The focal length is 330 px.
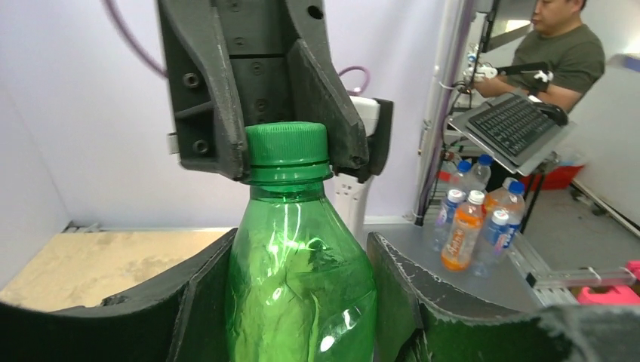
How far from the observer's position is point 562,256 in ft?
6.779

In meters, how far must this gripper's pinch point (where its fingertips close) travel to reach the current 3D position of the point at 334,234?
0.043

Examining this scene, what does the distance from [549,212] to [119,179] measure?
277.9cm

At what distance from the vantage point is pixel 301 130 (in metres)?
0.101

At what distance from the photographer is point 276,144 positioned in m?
0.100

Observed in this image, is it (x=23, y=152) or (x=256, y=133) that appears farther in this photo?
(x=23, y=152)

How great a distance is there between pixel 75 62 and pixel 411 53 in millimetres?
768

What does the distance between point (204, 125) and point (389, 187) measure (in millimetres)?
855

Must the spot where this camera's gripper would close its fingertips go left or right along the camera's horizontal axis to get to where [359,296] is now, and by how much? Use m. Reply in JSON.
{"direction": "right", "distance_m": 0.019}

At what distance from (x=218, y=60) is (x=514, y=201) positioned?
0.817 meters

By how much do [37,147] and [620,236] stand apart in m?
3.173

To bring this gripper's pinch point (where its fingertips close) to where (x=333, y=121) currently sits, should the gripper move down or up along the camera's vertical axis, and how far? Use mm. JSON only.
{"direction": "up", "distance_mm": 44}

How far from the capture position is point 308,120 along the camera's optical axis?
13.2cm

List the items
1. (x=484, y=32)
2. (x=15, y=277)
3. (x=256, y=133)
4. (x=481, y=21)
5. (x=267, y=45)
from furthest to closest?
(x=15, y=277) > (x=481, y=21) > (x=484, y=32) > (x=267, y=45) > (x=256, y=133)

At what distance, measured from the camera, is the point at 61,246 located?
0.850m

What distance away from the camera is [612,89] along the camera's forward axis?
7.962 ft

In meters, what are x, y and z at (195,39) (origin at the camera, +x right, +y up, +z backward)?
(-0.047, 0.052, -0.117)

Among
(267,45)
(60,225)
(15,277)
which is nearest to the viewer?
(267,45)

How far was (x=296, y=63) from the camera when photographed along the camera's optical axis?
135mm

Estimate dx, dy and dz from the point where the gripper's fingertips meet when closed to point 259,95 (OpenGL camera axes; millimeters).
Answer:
(-25, 67, -13)

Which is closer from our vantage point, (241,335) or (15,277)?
(241,335)

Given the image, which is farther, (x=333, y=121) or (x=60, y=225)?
(x=60, y=225)

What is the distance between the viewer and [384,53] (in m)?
0.767

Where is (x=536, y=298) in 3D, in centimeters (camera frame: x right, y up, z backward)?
(50.7, -27.6, -76.8)

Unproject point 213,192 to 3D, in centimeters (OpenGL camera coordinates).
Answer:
(-31.4, -3.0, -92.2)

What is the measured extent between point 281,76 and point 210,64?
57 mm

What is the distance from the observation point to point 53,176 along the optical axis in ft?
2.857
